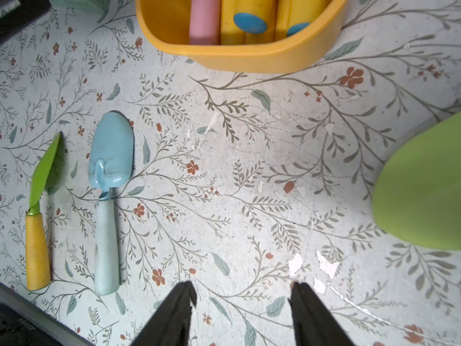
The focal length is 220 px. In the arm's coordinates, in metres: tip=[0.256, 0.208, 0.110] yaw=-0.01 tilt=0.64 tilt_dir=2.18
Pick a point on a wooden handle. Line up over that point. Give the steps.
Wooden handle: at (38, 254)
Spot straight below the gripper: (292, 237)
Gap right in the image ≈ -0.353 m
Gap up in the image ≈ -0.056 m
Image right, in the arm's axes = (cos(yaw), sin(yaw)) = (cos(-0.01), sin(-0.01)) = (1.000, -0.010)
Image up, in the arm's axes = (-sin(yaw), cos(yaw)) = (0.010, 1.000)
Move = gap right * image right + gap up * image up = -0.353 * (1.000, -0.010) + (-0.056) * (0.010, 1.000) = (-0.354, -0.052) m
Target = tip + move = (0.256, 0.208) + (-0.354, -0.052) = (-0.098, 0.156) m
Length of the move = sqrt((-0.354)^2 + (-0.052)^2) = 0.358 m
Lined up to begin with (within 0.02 m)? 0.358 >= 0.02, so no
